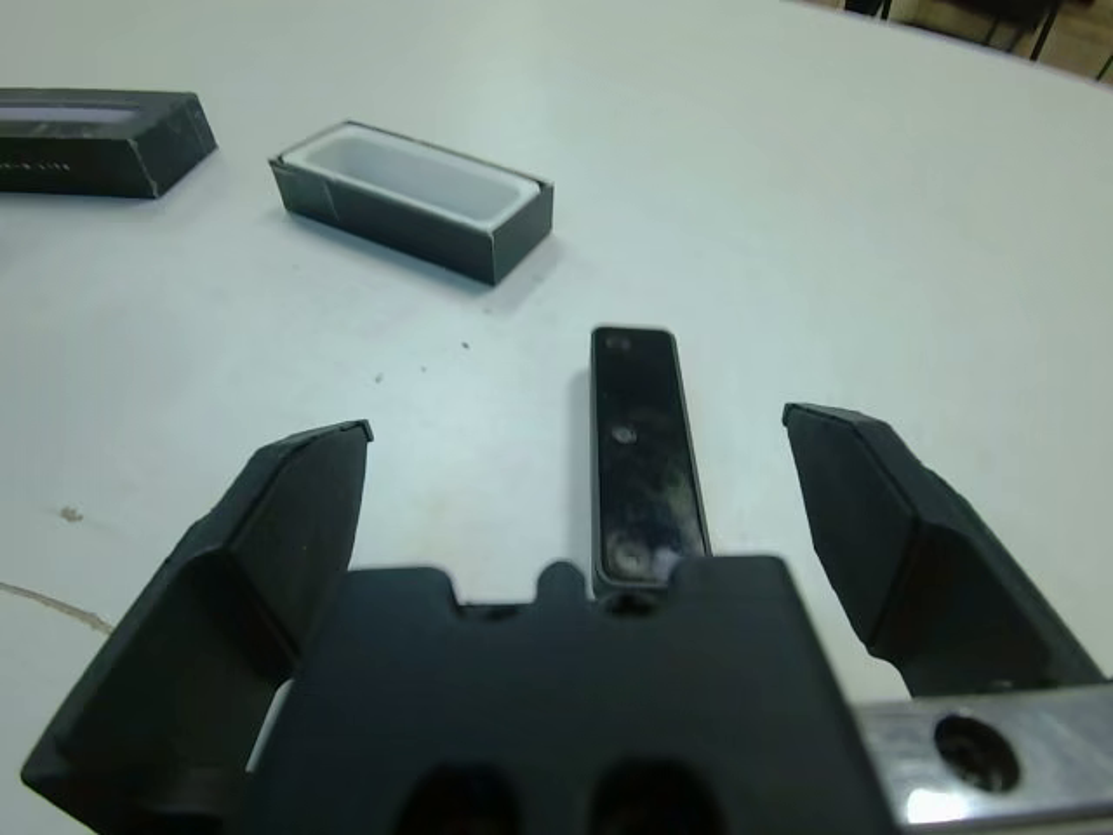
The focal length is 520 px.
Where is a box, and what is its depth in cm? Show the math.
Position in the image: (430, 187)
Opposite edges: (280, 153), (540, 240)
Span in the image = sqrt((540 - 280)**2 + (240 - 153)**2) = 274 px
Physical span ~ 11.1 cm
Depth = focal length * physical span / span in the image = 520 * 11.1 / 274 = 21.1 cm
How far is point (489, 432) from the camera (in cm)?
15.7
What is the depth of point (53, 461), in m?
0.139
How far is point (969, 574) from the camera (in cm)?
6.9
